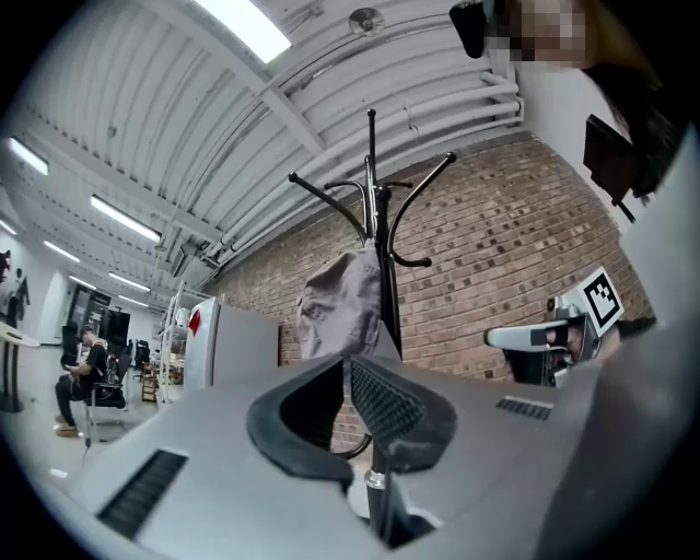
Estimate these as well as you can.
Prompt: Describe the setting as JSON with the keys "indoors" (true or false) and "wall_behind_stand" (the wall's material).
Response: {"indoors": true, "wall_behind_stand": "brick"}

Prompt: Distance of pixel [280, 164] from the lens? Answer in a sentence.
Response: In this image, the depth of pixel [280, 164] is roughly 1.46 meters.

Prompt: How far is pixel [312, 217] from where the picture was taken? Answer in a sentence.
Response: The photo places pixel [312, 217] at a depth of 1.69 meters.

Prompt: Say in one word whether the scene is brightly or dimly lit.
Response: Bright

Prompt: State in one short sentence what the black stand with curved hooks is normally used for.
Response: It is used for hanging coats, hats and bags.

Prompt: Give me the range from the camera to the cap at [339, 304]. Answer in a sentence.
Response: Seen from the camera, the cap at [339, 304] lies at a depth of 0.23 meters.

